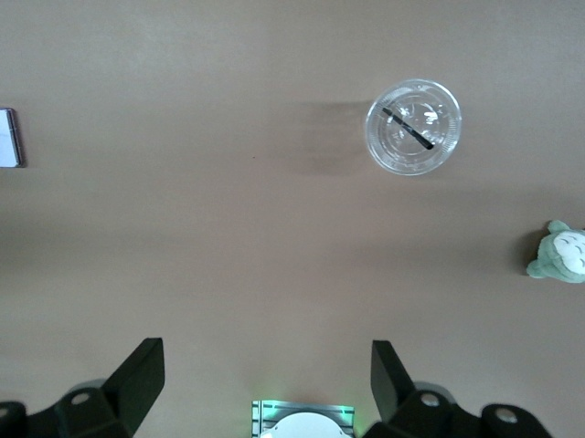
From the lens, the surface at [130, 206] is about 22 in away.
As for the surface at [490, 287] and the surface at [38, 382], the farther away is the surface at [38, 382].
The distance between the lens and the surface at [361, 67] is 19 in.
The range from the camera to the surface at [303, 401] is 27 in.
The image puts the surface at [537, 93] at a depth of 19 in.
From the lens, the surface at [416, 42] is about 18 in away.
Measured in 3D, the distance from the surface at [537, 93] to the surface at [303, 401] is 25 in.
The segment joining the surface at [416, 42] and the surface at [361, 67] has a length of 3 in.
